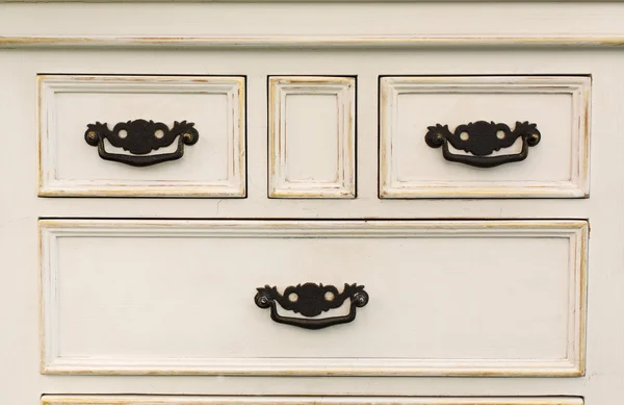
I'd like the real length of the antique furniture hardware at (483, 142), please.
117 mm
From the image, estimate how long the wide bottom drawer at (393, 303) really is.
572 mm
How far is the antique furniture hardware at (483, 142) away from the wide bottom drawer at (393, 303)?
195 mm
